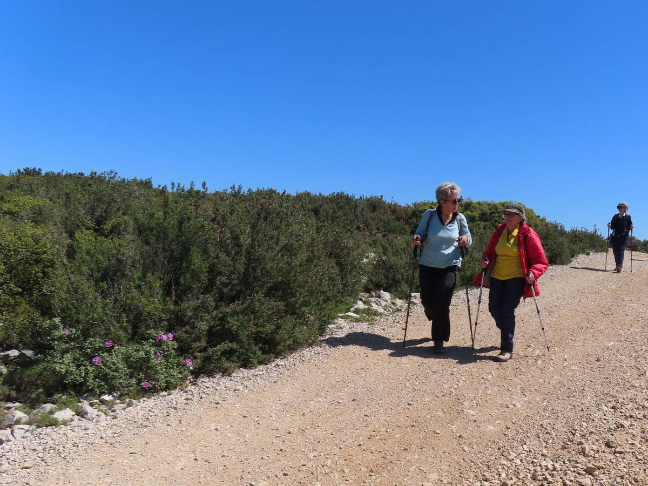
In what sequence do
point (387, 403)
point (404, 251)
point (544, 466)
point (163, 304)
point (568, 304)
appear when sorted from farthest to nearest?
point (404, 251) > point (568, 304) > point (163, 304) > point (387, 403) > point (544, 466)

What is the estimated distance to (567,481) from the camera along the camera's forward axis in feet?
10.1

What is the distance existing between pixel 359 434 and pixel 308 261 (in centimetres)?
359

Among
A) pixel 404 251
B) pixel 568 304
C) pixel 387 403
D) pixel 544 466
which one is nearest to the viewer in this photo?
pixel 544 466

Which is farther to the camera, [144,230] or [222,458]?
[144,230]

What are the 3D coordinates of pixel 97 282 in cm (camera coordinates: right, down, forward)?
(-292, 51, 585)

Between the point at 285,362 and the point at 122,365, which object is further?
the point at 285,362

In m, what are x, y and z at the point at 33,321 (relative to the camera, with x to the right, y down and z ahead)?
(-3.53, 0.95, 5.51)

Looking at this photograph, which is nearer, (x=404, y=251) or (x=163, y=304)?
(x=163, y=304)

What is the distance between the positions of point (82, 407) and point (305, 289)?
3176mm

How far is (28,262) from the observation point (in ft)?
21.0

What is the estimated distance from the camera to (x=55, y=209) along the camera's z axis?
8633 mm

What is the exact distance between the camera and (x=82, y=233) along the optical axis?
26.3 feet

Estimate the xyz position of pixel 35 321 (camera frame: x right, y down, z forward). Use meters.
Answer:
(-3.45, 0.94, 5.45)

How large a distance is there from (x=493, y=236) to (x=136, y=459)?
497 cm

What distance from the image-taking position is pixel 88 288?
18.0ft

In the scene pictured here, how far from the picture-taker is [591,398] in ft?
14.4

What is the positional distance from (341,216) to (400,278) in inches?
186

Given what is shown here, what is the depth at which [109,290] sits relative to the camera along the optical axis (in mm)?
5676

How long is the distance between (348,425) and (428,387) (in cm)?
118

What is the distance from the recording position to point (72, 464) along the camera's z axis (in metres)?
3.70

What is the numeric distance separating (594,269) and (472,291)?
6403mm

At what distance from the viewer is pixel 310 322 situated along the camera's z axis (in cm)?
677
